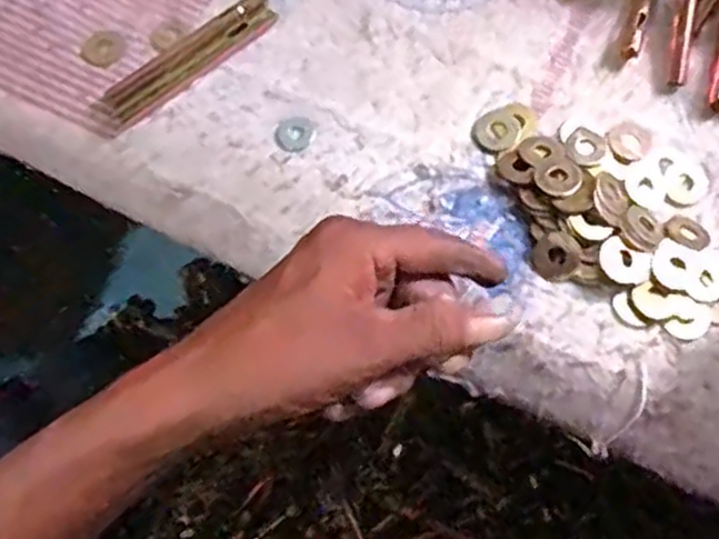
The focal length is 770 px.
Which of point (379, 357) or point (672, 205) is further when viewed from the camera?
point (672, 205)

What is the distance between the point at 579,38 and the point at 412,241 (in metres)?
0.20

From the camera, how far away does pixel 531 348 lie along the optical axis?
0.39 meters

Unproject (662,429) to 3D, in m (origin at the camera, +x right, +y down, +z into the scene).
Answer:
(0.149, 0.078, 0.369)

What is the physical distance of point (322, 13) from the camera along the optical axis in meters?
0.45

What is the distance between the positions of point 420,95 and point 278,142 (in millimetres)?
84

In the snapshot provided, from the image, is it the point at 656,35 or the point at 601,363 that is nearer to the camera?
the point at 601,363

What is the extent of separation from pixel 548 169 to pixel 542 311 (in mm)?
77

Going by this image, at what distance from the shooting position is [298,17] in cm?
45.4

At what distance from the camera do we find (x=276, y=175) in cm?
42.4

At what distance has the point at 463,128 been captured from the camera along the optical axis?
16.81 inches

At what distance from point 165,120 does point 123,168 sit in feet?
0.11

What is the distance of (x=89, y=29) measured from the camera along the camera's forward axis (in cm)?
45.4

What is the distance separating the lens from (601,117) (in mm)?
421

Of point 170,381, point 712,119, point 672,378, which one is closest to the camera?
point 170,381

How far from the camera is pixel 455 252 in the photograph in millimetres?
343

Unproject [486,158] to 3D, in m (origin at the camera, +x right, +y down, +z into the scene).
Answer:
(0.071, -0.062, 0.420)

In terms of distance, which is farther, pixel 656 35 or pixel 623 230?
pixel 656 35

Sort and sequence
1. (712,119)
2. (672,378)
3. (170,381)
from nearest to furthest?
(170,381)
(672,378)
(712,119)

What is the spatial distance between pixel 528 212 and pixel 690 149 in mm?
105

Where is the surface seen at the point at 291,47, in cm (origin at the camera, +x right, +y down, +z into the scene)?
(-3.8, -13.0, 45.1)

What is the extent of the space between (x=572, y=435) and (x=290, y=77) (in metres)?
0.25

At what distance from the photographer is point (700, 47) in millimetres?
429
